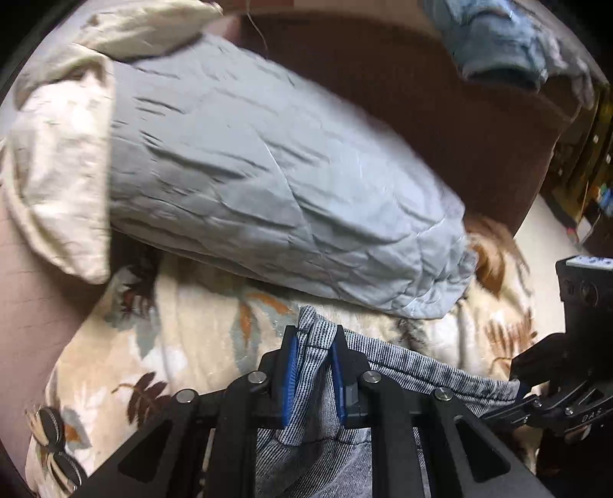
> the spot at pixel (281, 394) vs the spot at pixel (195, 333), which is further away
The more distant is the spot at pixel (195, 333).
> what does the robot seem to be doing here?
it seems to be handling a piece of striped clothing, maybe to fold or tidy it.
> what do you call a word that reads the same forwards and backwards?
it's called a palindrome.
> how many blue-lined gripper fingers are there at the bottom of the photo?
there are two of them.
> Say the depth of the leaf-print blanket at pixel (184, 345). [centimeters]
Roughly 23.6 cm from the viewpoint.
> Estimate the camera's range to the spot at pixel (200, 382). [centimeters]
I'd estimate 21.4 cm.
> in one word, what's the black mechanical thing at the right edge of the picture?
robot
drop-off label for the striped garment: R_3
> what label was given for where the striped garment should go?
the label given was R_3.
